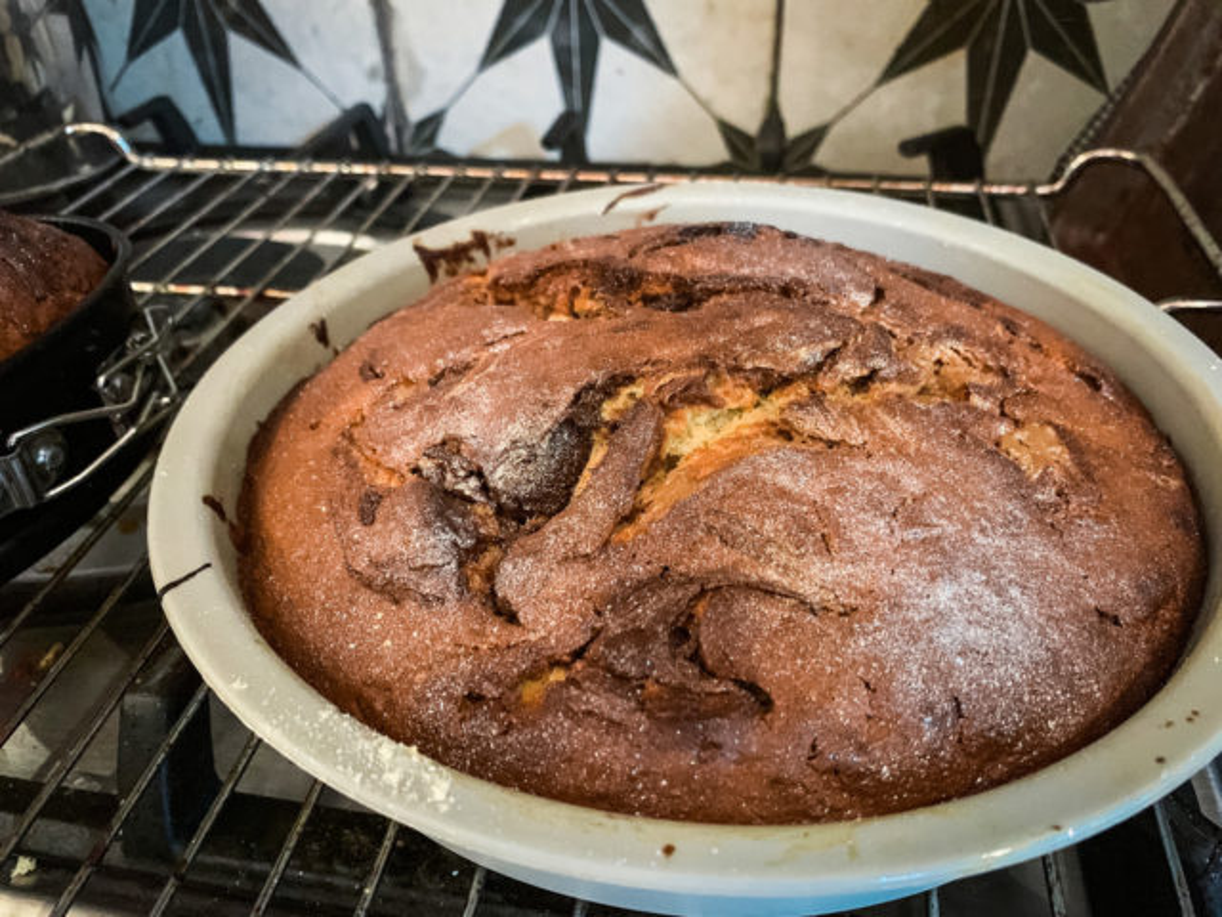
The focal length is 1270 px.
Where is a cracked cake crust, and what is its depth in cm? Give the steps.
Position in the image: (720, 530)
Endpoints: (247, 507), (1201, 553)
Span in pixels = sqrt((1201 - 247)^2 + (553 - 507)^2) = 955 px
True span: about 21.5 cm
Distance from the camera = focal length * true span / span in pixels = 1270 * 21.5 / 955 = 28.6 cm
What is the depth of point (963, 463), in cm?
29.1
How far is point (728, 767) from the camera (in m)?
0.26
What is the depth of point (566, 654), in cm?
27.2
